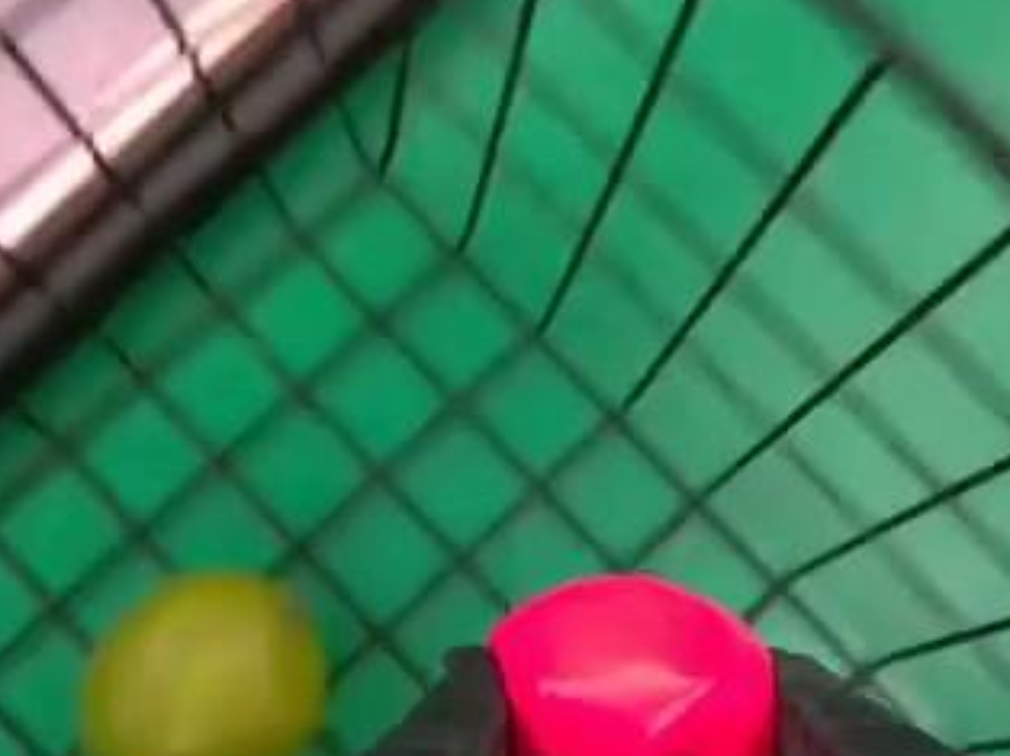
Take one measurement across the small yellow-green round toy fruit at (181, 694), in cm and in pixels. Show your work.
True size ≈ 4.7 cm
Opposite edges: (78, 694), (326, 694)
Size in pixels = 326 - 78 = 248 px
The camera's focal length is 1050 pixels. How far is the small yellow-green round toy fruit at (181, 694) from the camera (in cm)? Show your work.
Distance = focal length · true size / size in pixels = 1050 · 4.7 / 248 = 19.9 cm
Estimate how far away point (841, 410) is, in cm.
25.1
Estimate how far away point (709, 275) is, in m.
0.254
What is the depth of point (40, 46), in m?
0.255
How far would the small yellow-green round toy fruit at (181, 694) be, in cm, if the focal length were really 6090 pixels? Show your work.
Distance = focal length · true size / size in pixels = 6090 · 4.7 / 248 = 115.4 cm
